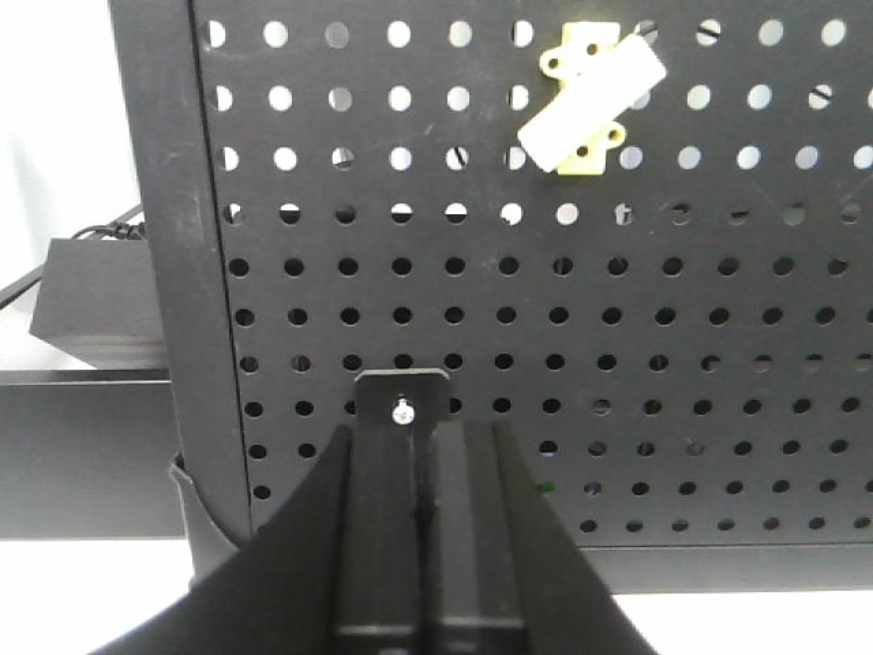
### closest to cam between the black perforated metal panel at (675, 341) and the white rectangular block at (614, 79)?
the white rectangular block

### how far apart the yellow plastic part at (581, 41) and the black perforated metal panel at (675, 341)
9.2 cm

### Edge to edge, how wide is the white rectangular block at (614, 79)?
1.3 cm

